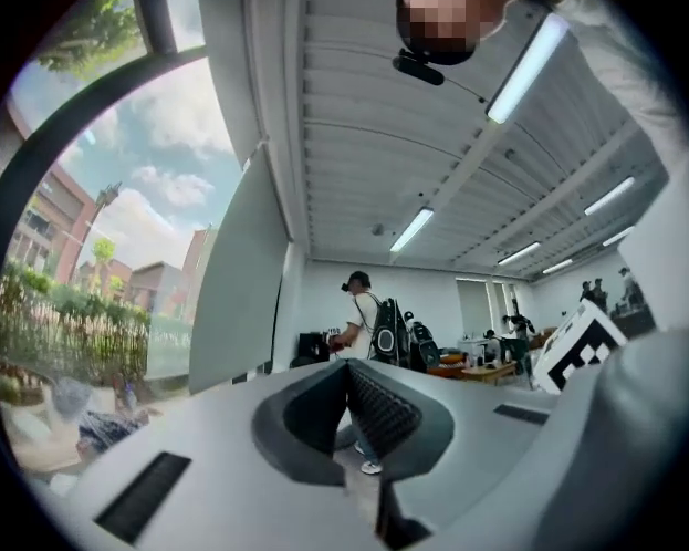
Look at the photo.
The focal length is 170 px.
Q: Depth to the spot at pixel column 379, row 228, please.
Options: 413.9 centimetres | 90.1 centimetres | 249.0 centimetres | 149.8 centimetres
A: 249.0 centimetres
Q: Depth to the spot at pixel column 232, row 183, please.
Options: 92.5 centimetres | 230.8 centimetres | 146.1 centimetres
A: 92.5 centimetres
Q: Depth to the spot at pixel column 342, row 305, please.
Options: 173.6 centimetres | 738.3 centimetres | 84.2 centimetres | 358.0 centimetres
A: 358.0 centimetres
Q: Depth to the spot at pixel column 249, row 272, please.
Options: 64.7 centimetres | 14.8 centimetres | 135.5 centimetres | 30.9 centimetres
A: 135.5 centimetres
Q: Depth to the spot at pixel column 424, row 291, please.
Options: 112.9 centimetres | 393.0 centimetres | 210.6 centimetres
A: 393.0 centimetres
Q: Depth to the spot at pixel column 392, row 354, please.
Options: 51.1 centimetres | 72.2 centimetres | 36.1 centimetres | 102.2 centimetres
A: 102.2 centimetres
